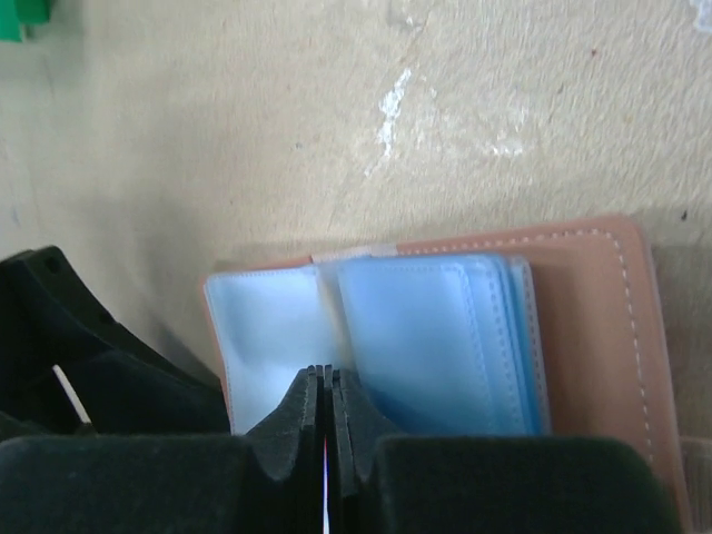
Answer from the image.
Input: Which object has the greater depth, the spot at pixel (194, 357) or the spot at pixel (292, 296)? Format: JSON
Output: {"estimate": "spot at pixel (194, 357)"}
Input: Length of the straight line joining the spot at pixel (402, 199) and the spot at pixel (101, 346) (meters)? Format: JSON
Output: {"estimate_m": 0.137}
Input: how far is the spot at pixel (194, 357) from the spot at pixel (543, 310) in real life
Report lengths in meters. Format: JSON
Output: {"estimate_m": 0.170}
